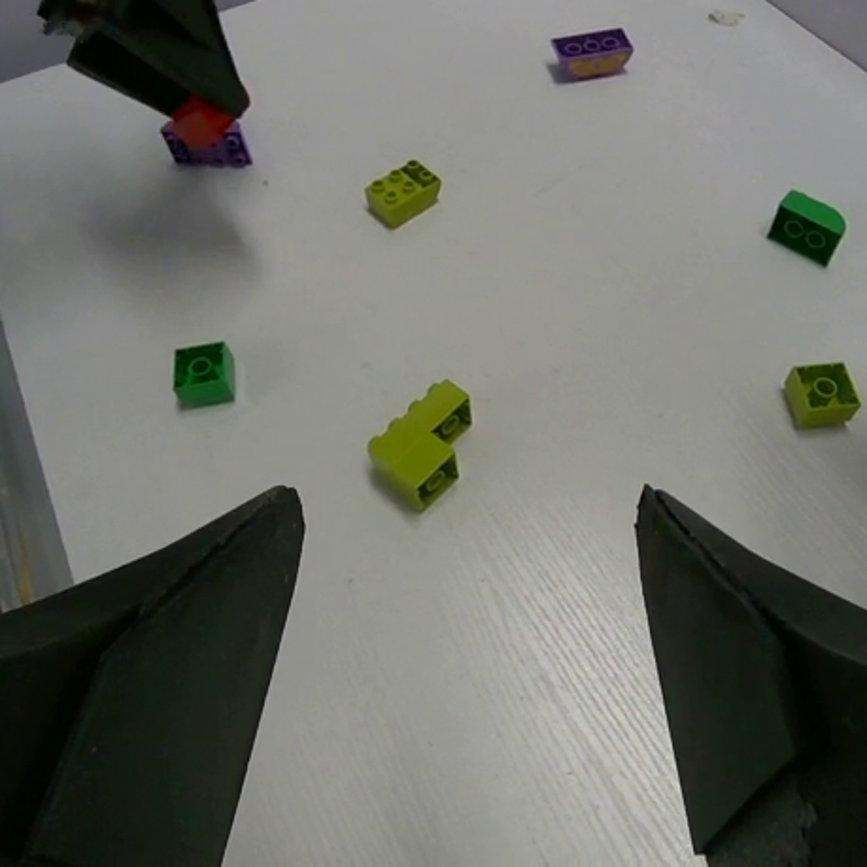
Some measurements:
If the lime stepped brick at (408, 191) and the small dark green cube at (203, 380) were packed in a box in reverse order from how the photo shows them, which side would the small dark green cube at (203, 380) be on, left or right? Answer: Right
Sweeping your eyes across this photo in one direction, from which side, right or left, should you start so that the lime stepped brick at (408, 191) is seen before the small dark green cube at (203, 380)? Answer: Right
